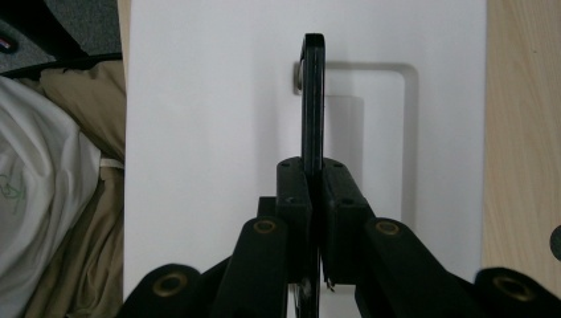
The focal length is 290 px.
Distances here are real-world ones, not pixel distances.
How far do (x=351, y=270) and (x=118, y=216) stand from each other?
448 mm

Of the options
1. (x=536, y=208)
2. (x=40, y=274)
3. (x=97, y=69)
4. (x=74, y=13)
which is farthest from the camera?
(x=74, y=13)

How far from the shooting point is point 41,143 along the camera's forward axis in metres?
0.379

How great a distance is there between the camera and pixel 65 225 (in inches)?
15.25

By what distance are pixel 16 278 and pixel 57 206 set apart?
102 mm

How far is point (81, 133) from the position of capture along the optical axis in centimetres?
42.2

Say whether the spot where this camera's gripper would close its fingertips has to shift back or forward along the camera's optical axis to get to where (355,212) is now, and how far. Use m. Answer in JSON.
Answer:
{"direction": "back", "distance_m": 0.039}

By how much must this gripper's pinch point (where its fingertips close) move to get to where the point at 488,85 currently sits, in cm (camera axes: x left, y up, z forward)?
(-25.6, 9.9, 25.0)

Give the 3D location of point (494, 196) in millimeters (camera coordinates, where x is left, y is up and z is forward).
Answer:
(-268, -48, 357)

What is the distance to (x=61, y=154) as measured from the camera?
1.294 feet

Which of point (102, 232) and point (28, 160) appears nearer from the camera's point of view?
point (28, 160)

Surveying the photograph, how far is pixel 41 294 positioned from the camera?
1.295ft

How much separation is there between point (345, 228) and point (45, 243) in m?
0.455

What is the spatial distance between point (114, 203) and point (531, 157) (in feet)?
1.867

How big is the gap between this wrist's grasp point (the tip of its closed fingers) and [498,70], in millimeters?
385

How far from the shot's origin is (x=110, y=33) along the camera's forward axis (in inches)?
40.66

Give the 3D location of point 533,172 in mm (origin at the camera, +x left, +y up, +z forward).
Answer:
(-319, -18, 358)

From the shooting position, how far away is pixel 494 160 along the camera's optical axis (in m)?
0.359

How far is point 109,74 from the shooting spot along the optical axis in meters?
0.441

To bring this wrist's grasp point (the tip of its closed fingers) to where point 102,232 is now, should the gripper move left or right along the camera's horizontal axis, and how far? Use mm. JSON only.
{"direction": "left", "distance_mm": 271}

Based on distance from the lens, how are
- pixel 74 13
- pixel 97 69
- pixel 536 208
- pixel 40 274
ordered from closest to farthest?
1. pixel 536 208
2. pixel 40 274
3. pixel 97 69
4. pixel 74 13

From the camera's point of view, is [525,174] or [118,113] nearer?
[525,174]

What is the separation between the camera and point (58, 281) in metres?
0.411

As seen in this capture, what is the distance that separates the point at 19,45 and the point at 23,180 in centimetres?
98.6

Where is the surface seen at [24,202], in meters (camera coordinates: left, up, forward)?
(0.328, -0.056, 0.366)

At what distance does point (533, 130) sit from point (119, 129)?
0.575 m
